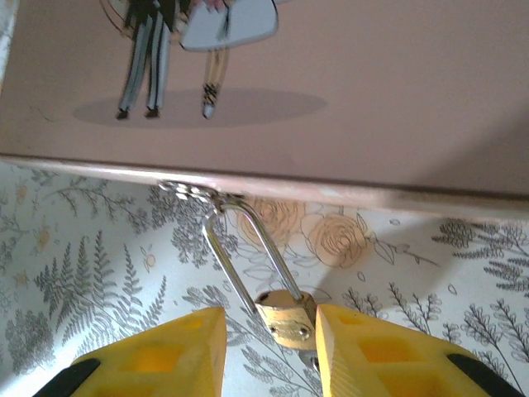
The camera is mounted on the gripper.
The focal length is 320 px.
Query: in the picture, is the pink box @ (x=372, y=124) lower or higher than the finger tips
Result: higher
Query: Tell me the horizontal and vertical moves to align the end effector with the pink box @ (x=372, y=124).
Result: 2.3 centimeters to the right; 5.6 centimeters up
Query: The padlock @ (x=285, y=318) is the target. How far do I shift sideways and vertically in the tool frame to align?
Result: 0.7 centimeters to the right; 3.6 centimeters down
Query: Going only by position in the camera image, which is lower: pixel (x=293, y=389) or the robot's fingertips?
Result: pixel (x=293, y=389)
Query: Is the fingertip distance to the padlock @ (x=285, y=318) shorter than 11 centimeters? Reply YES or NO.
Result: YES
